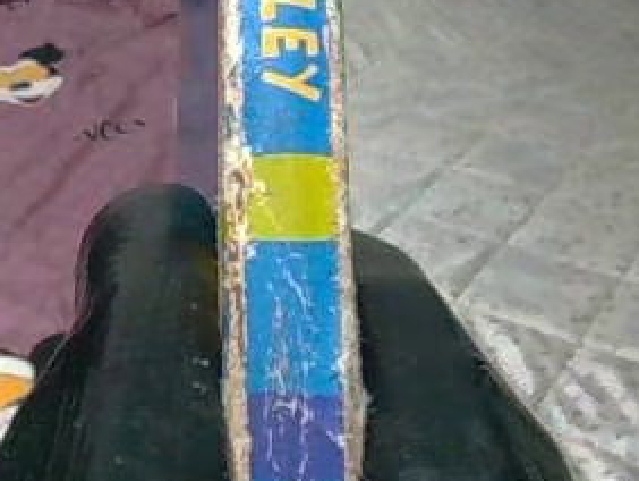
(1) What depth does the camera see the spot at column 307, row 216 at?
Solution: It's about 70 mm away.
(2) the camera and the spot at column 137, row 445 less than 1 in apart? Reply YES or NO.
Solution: NO
